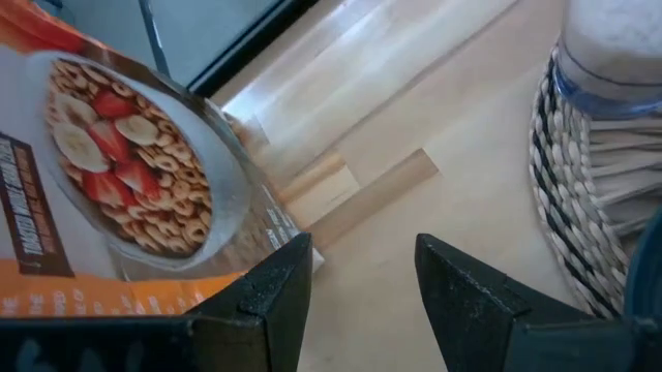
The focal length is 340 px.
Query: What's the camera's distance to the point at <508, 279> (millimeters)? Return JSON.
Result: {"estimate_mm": 73}
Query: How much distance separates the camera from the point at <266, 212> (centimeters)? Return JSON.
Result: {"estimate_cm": 23.4}
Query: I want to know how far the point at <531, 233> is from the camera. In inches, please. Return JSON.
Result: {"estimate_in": 7.7}
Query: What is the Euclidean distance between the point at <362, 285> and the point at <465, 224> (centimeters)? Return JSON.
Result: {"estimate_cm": 8.0}
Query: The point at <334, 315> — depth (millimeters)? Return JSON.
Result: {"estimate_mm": 236}
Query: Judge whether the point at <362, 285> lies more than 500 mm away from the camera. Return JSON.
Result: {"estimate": false}
